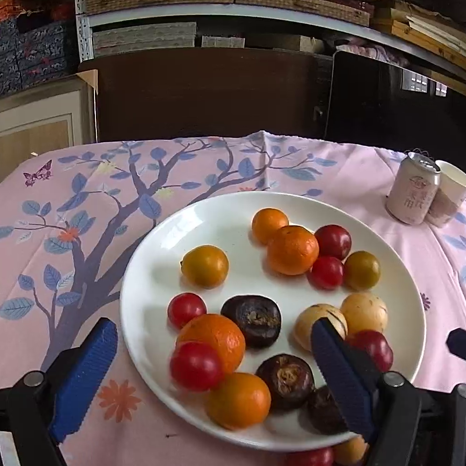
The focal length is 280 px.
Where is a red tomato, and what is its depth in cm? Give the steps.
Location: (185, 307)
Edge pixels: (168, 318), (201, 298)
Size in the image = √((201 − 168)² + (318 − 298)²) = 39 px
Physical size ≈ 2.9 cm
Depth = focal length × physical size ÷ size in the image = 280 × 2.9 ÷ 39 = 20.8 cm
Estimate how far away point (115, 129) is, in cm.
96.0
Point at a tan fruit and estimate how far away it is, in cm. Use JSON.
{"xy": [315, 309], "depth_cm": 18.9}
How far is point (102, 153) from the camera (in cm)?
43.6
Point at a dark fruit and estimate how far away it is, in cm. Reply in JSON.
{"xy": [287, 375], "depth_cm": 16.4}
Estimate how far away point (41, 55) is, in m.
0.805
